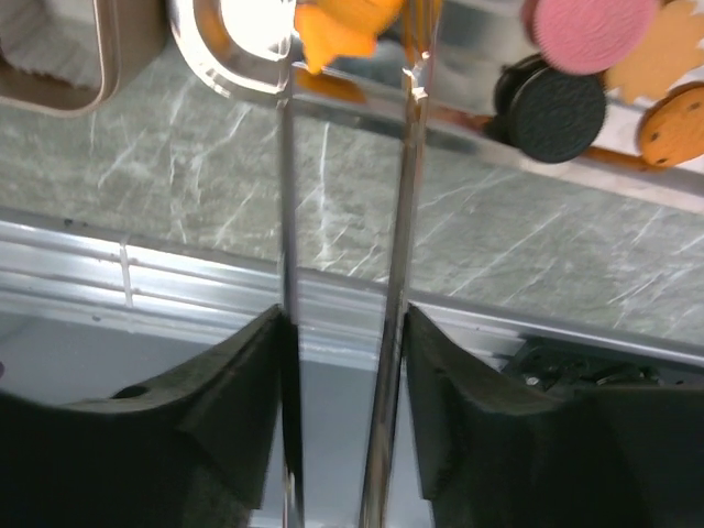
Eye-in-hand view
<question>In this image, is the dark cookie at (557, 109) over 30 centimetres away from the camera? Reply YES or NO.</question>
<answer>NO</answer>
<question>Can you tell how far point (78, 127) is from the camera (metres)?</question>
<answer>0.224 metres or so.</answer>
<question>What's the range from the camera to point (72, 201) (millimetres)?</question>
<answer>Its depth is about 256 millimetres.</answer>
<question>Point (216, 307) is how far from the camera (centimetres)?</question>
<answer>Depth: 31.7 centimetres.</answer>
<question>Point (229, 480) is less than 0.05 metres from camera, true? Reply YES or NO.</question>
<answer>NO</answer>
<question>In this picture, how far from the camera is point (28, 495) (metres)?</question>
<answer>Around 0.041 metres.</answer>
